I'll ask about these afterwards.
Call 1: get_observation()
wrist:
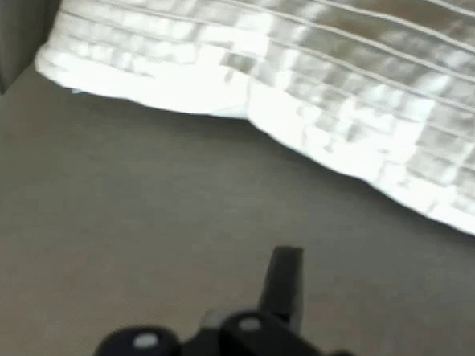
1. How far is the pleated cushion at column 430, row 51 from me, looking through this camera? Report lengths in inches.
11.0
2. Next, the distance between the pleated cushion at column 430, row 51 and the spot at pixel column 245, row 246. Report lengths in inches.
6.2
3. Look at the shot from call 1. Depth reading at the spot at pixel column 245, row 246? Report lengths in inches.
14.1
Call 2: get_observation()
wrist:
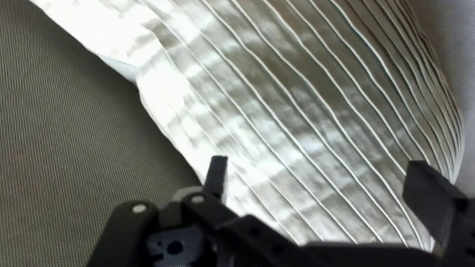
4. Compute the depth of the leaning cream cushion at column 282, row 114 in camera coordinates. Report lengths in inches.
7.8
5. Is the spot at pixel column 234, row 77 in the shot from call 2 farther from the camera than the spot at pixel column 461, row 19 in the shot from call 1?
No.
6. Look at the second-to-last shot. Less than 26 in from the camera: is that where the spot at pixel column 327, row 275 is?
Yes.
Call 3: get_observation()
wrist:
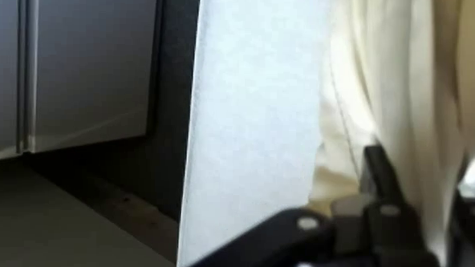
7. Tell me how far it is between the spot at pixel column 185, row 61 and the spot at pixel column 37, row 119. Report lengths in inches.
11.8
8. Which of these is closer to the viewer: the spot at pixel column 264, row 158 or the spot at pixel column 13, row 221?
spot at pixel column 264, row 158
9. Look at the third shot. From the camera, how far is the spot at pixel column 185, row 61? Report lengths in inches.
47.2
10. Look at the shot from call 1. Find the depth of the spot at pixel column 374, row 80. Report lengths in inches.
11.5
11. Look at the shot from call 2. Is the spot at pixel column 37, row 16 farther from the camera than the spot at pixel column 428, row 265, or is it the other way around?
spot at pixel column 37, row 16
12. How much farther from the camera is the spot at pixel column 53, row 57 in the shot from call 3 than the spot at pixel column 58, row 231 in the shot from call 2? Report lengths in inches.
35.6
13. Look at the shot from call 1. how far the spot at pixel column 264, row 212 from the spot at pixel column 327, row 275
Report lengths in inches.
2.3
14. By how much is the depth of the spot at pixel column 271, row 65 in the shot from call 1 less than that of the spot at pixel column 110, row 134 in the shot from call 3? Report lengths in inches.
35.5
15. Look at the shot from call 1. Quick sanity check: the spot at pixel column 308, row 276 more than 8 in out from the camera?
Yes.
